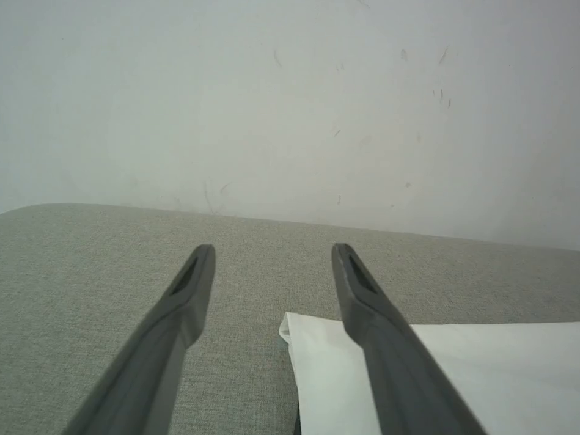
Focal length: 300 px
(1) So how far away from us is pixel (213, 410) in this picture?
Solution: About 20.4 cm.
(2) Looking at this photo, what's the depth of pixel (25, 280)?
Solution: 30.1 cm.
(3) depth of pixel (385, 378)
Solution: The depth is 6.5 cm.
